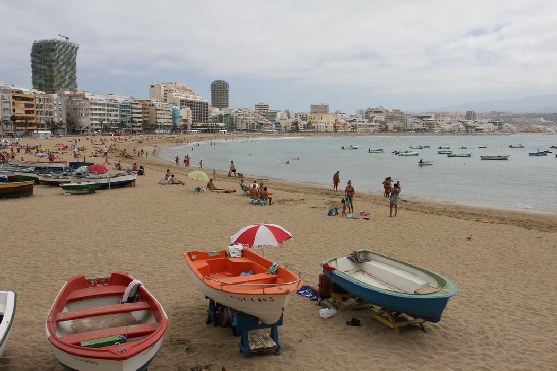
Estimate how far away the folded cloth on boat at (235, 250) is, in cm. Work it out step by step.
Opposite edges: (226, 249), (243, 249)
True span: about 33.9 cm
Apparent span = 243 - 226 = 17 px
Focal length: about 380 px
Distance = focal length * true span / apparent span = 380 * 33.9 / 17 = 757.8 cm
